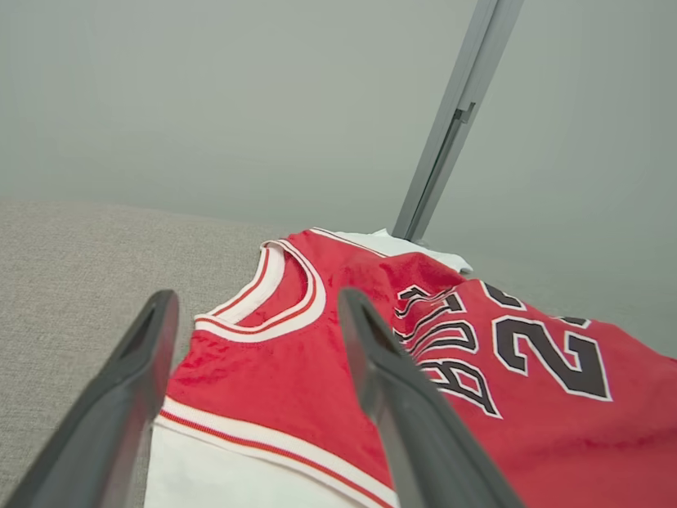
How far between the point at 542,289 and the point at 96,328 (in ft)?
1.42

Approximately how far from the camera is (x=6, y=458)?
6.27 inches

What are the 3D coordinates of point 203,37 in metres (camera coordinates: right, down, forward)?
(-0.201, -0.327, 0.590)

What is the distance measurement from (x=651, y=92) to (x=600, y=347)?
66.1 centimetres

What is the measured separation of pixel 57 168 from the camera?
637mm

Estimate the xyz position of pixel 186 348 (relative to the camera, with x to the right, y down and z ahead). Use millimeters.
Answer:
(-98, 61, 245)

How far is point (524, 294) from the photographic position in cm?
43.9

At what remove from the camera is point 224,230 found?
0.42 m

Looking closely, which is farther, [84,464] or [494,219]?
[494,219]

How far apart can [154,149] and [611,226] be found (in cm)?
88.9

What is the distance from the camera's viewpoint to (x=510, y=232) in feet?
2.84

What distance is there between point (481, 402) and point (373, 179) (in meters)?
0.55

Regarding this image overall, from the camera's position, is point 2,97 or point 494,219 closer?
point 2,97

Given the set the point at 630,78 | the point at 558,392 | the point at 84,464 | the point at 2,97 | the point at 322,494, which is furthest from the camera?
the point at 630,78

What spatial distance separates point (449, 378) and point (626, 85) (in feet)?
2.41

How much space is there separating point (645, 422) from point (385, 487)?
18.3cm

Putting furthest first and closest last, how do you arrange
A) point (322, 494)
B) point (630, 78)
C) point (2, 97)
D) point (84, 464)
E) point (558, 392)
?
point (630, 78) → point (2, 97) → point (558, 392) → point (322, 494) → point (84, 464)

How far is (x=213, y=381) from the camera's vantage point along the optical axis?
0.719 feet

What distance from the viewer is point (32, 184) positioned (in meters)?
0.64

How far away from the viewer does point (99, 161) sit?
645 millimetres

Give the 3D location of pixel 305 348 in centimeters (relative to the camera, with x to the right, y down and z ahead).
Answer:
(-2.2, 6.2, 26.0)

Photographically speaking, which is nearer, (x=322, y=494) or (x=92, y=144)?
(x=322, y=494)

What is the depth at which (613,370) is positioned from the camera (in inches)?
11.43
